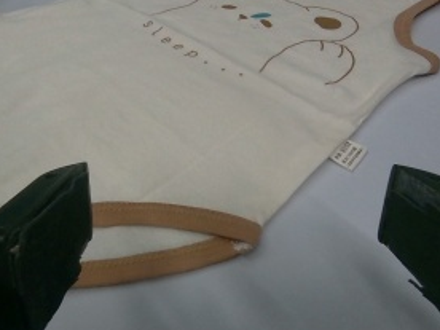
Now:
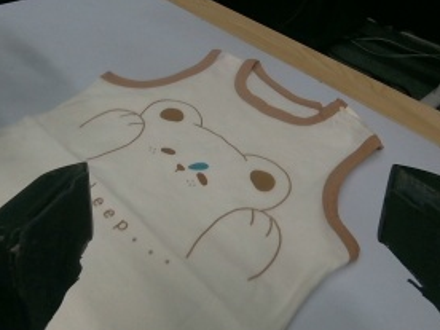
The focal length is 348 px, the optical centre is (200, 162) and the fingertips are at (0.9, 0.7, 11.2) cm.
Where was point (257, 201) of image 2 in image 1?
[325, 35]
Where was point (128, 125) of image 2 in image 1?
out of view
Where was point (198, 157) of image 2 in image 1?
[259, 10]
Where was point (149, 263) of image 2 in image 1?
[223, 76]
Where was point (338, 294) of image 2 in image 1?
[421, 96]
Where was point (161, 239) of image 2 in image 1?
[233, 61]
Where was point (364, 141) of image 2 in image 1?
out of view
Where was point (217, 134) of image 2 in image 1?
out of view
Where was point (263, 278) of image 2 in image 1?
[340, 83]
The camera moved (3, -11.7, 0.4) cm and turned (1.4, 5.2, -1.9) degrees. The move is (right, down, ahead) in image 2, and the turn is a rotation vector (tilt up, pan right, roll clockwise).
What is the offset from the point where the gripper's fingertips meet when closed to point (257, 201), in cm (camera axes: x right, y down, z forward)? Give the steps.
Same point in image 1: (325, 35)
Lens distortion: small
Without the rotation = (325, 35) rotated by (-1.4, -5.2, 1.9) degrees = (293, 51)
Shift in y = 51 − 201 = -150 px
Pixels from centre = 51 − 162 = -111 px
Depth = (focal length × move down − pixels from centre × move ahead) ÷ shift = (348 × (-11.7) − (-111) × 0.4) ÷ (-150) = (-4071.6 − (-44.4)) ÷ (-150) = -4027.2 ÷ (-150) = 26.8 cm
Right of the camera = (x − centre x) × depth ÷ focal length = (257 − 200) × 26.8 ÷ 348 = 4.4 cm
Down from the camera = (y − centre y) × depth ÷ focal length = (201 − 162) × 26.8 ÷ 348 = 3.0 cm
Offset = (right, down, depth) − fingertips = (4.4, 3.0, 26.8) − (0.9, 0.7, 11.2) = (3.5, 2.3, 15.6) cm
Would the fingertips close on that exact spot? no
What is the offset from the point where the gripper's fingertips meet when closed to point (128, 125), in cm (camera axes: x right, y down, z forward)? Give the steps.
Same point in image 1: out of view, so can't triangulate
Estimated depth ≈ 32.1 cm
Right of the camera = (x − centre x) × depth ÷ focal length = (128 − 200) × 32.1 ÷ 348 = -6.6 cm
Down from the camera = (y − centre y) × depth ÷ focal length = (125 − 162) × 32.1 ÷ 348 = -3.4 cm
Offset = (right, down, depth) − fingertips = (-6.6, -3.4, 32.1) − (0.9, 0.7, 11.2) = (-7.5, -4.1, 20.9) cm
Would the fingertips close on that exact spot? no
